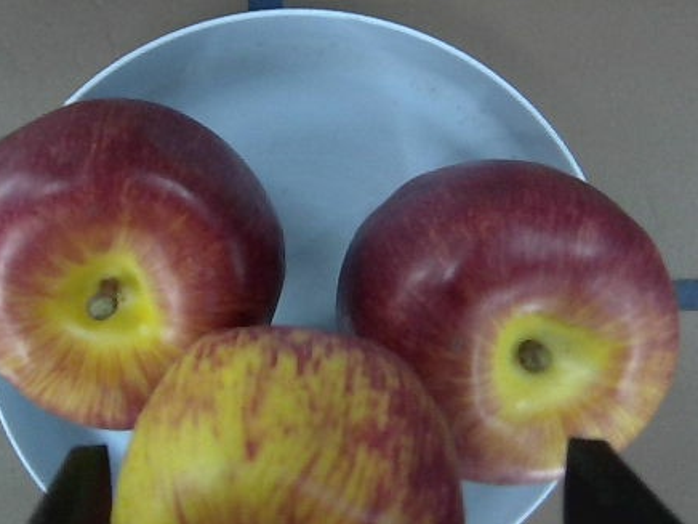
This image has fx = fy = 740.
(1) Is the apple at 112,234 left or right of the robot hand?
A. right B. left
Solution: B
